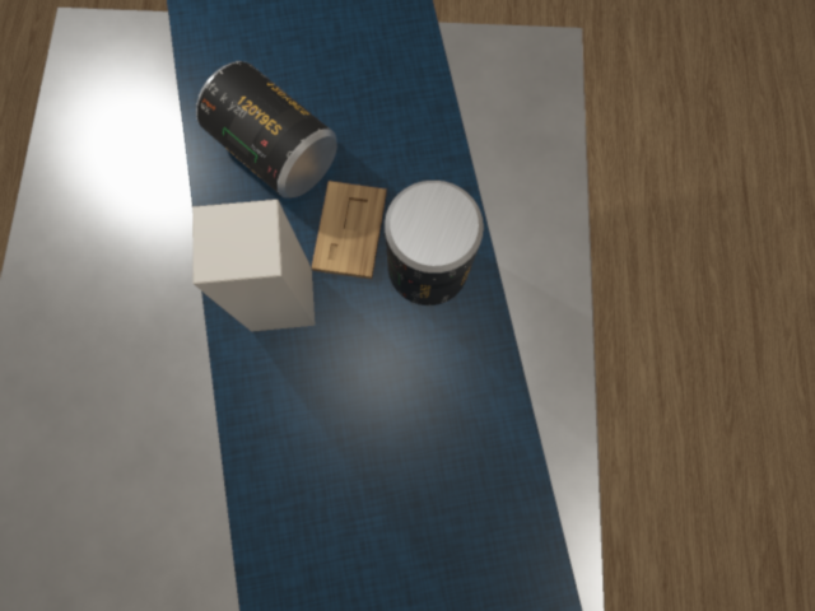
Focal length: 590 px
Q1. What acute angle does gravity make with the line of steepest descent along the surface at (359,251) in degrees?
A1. 90°

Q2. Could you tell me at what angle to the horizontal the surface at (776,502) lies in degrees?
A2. 0°

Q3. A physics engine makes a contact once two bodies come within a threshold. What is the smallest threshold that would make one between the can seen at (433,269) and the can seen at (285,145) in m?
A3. 0.097 metres

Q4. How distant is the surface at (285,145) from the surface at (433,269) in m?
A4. 0.173 metres

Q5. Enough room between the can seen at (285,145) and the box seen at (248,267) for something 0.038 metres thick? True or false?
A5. True

